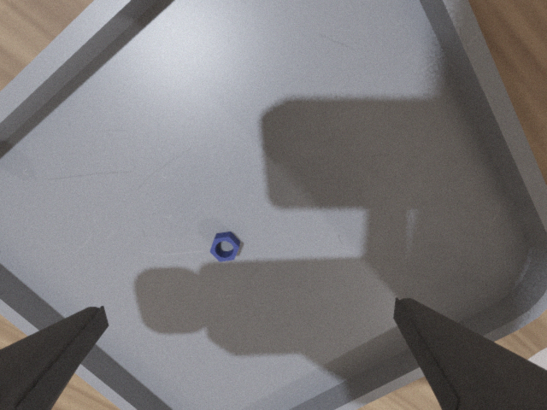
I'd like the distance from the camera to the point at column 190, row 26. ~9.0 cm
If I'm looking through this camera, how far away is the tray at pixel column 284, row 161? ~10.4 cm
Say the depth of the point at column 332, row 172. ~10.5 cm
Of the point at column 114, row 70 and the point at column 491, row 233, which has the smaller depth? the point at column 114, row 70
